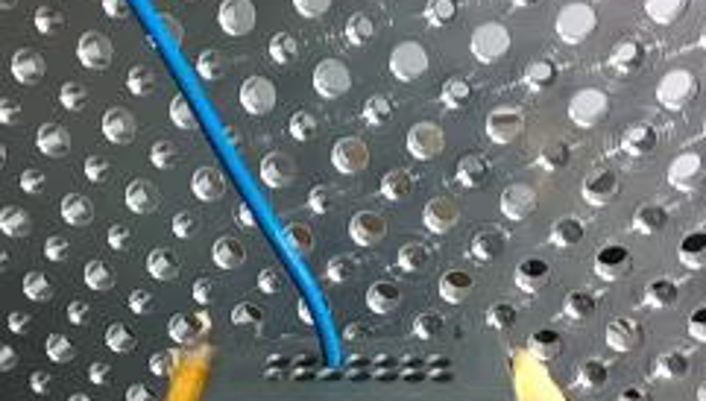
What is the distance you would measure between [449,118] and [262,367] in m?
0.116

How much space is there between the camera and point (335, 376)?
119 millimetres

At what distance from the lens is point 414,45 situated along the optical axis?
0.717 feet

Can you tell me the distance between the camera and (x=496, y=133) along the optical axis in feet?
0.725

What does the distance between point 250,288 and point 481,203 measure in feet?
0.225

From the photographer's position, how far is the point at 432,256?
232 millimetres

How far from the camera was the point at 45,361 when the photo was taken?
26.3cm

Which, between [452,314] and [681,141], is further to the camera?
[452,314]

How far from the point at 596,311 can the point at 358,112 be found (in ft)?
0.263

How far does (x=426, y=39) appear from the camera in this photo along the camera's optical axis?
0.218 meters

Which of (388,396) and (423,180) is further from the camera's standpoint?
(423,180)

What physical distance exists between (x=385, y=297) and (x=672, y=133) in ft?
0.275

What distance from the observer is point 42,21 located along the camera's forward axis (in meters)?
0.236

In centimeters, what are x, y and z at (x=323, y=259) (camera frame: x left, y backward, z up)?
(0.8, -23.8, -1.6)

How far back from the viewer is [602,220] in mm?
222

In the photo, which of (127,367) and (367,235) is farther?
(127,367)

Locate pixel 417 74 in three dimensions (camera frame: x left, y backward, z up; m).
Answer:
(-0.016, -0.221, 0.031)

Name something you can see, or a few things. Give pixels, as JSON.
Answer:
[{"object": "blue cable", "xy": [203, 109]}]
